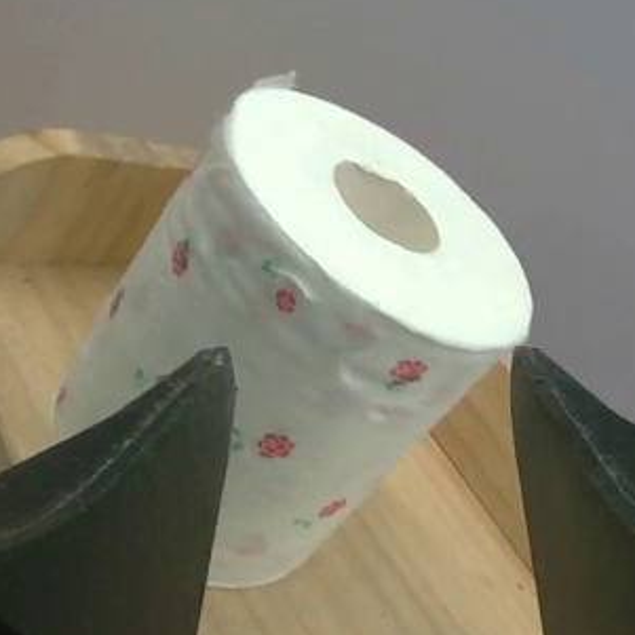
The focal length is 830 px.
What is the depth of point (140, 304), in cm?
23.0
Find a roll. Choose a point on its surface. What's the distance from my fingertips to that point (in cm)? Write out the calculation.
Where the fingertips would meet: at (368, 369), depth ≈ 14.9 cm
Roll: at (319, 254), depth ≈ 19.7 cm
Forward = object depth - fingertip depth = 19.7 - 14.9 = 4.8 cm
Right of the fingertips ≈ -1.4 cm
Down from the fingertips ≈ -2.1 cm
Distance = √(forward² + right² + down²) = √(4.8² + (-1.4)² + (-2.1)²) = 5.4 cm
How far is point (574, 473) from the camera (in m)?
0.094
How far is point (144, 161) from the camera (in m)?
0.304
